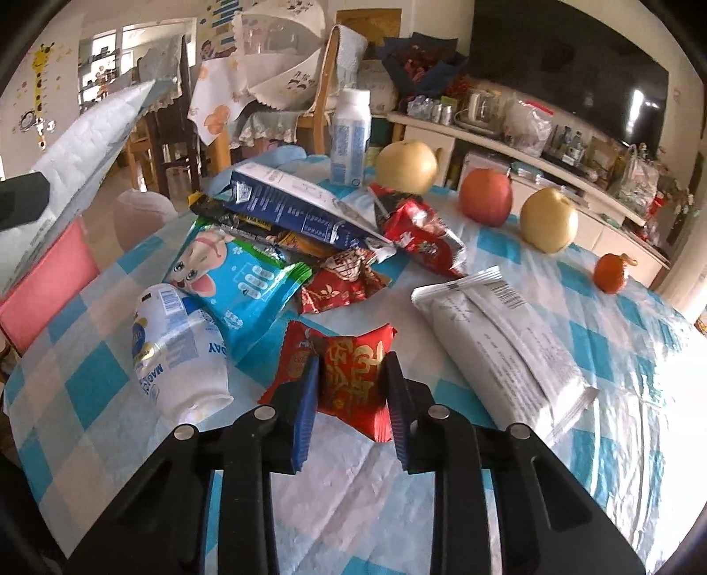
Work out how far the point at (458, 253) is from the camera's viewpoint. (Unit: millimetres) around 208 mm
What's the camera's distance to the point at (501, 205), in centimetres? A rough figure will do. around 29 cm
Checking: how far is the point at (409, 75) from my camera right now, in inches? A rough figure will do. around 39 in
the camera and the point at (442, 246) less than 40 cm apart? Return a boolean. true
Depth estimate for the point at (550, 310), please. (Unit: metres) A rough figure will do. around 0.21 m
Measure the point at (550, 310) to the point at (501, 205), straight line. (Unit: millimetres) around 145 mm
